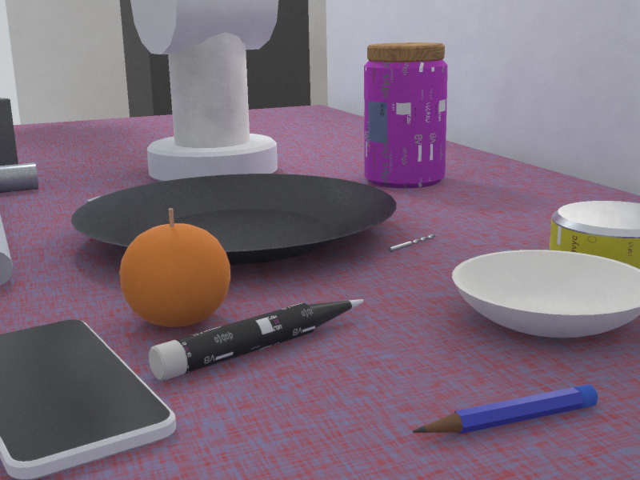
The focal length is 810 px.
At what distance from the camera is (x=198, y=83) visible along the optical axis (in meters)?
0.819

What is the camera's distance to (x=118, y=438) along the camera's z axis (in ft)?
1.075

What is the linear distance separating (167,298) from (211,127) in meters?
0.427

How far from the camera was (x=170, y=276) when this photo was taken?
42.9cm

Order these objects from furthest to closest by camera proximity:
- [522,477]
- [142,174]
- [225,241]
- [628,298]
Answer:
1. [142,174]
2. [225,241]
3. [628,298]
4. [522,477]

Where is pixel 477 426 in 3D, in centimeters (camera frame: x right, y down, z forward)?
(6.6, 7.8, 33.8)

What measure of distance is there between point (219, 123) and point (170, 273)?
1.402 feet

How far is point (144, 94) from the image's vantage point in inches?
82.21

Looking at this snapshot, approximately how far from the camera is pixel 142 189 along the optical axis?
0.709 metres

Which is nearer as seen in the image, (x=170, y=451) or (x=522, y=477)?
(x=522, y=477)

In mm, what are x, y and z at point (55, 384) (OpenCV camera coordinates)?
(-123, 67, 374)

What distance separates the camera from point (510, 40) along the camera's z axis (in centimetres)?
93.4

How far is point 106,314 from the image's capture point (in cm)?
48.1

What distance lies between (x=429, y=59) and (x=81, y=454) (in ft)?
1.796

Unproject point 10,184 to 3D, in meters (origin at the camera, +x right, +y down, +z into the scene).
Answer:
(-0.308, -0.055, 0.805)

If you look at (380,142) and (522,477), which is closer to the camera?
(522,477)

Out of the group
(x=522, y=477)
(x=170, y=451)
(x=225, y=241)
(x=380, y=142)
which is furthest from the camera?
(x=380, y=142)

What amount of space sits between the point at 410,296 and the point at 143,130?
81.1 cm

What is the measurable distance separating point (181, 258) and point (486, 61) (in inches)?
26.04

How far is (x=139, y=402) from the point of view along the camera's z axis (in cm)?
35.5

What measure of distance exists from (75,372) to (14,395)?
1.22 inches

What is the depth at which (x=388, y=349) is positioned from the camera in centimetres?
42.5
